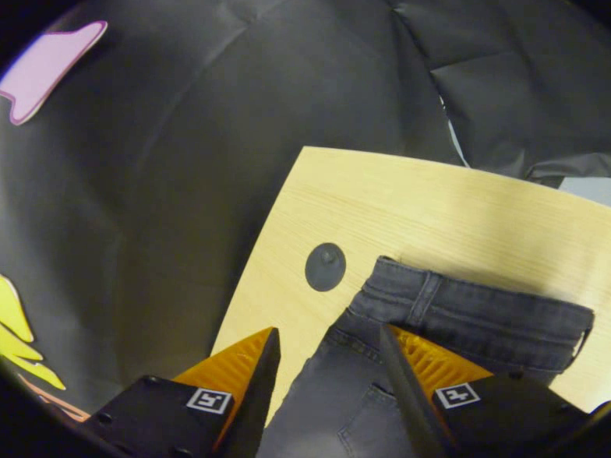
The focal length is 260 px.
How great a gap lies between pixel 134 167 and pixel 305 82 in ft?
0.930

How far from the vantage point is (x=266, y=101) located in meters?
0.318

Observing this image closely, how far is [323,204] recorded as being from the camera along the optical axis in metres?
0.272

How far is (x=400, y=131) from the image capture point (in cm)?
43.5

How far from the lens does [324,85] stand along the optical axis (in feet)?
1.102

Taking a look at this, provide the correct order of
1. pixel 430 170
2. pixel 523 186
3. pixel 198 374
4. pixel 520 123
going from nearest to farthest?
pixel 198 374
pixel 523 186
pixel 430 170
pixel 520 123

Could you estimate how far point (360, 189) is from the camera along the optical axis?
241 millimetres

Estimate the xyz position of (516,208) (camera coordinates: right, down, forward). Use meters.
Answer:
(0.148, -0.017, 0.130)

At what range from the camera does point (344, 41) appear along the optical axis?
30.4 centimetres

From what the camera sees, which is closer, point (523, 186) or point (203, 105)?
point (523, 186)

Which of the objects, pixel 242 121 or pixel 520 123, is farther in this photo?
pixel 520 123

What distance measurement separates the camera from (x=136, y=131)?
0.246 m

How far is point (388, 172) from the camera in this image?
0.223m

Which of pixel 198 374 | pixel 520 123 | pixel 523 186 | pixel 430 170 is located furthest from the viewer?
pixel 520 123

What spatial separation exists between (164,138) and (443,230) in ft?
1.117

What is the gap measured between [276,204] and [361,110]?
240 millimetres

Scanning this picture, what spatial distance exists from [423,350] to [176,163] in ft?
1.146

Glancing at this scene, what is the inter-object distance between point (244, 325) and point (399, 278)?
24.6 cm

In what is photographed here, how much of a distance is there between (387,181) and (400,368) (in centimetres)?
18.0

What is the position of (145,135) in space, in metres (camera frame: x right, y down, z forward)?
(-0.212, -0.136, 0.256)

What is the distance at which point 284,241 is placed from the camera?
30.3cm

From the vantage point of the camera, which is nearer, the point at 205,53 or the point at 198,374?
the point at 198,374

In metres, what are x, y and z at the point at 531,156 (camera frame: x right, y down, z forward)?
(0.721, -0.269, 0.525)
